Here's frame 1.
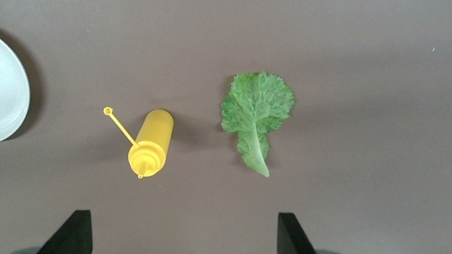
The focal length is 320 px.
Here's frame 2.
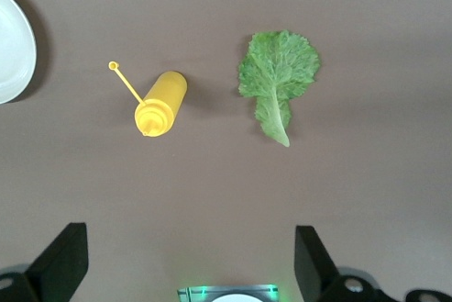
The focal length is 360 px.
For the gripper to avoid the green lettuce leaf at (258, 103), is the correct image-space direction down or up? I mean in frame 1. Down
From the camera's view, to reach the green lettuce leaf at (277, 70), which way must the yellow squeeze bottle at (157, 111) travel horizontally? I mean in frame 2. Right
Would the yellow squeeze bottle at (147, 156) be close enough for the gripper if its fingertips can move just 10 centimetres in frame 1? No
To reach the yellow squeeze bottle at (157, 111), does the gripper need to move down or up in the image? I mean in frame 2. Up
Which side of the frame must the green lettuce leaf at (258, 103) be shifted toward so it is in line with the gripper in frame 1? Left
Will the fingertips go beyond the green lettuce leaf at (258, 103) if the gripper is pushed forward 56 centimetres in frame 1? Yes
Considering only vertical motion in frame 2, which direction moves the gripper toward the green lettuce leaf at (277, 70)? Up
